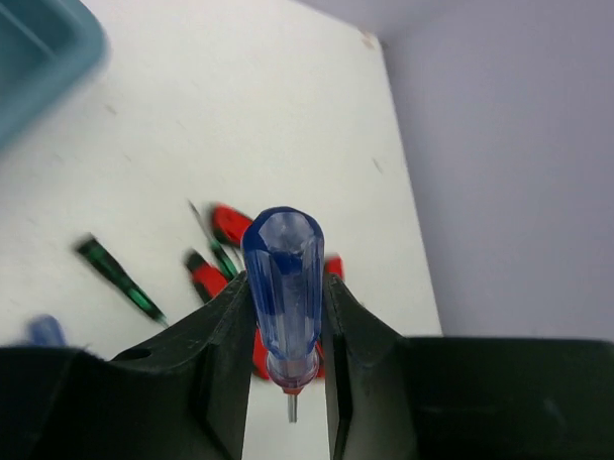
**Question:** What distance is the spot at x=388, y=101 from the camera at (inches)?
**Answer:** The spot at x=388, y=101 appears at a camera distance of 29.0 in.

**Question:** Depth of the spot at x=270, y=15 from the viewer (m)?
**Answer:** The spot at x=270, y=15 sits 0.546 m from the camera.

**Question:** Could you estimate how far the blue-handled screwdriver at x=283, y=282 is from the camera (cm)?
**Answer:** The range from the camera to the blue-handled screwdriver at x=283, y=282 is 11.5 cm.

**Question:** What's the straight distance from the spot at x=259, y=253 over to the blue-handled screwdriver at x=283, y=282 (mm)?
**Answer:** Going straight from the spot at x=259, y=253 to the blue-handled screwdriver at x=283, y=282 covers 12 mm.

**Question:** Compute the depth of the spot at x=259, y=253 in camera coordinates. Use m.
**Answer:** The distance between the lens and the spot at x=259, y=253 is 0.110 m.

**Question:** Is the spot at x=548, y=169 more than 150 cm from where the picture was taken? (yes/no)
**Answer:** No.

